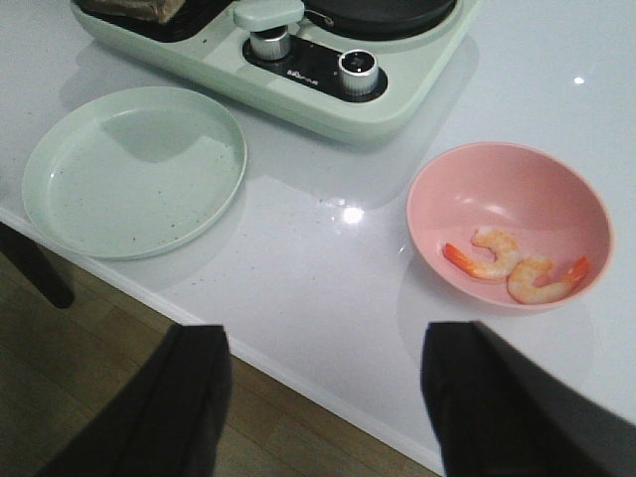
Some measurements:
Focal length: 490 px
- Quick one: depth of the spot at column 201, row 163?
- approximately 0.433 m
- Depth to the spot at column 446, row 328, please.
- approximately 0.107 m
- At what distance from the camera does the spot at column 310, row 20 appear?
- approximately 0.448 m
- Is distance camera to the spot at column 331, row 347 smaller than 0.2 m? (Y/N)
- N
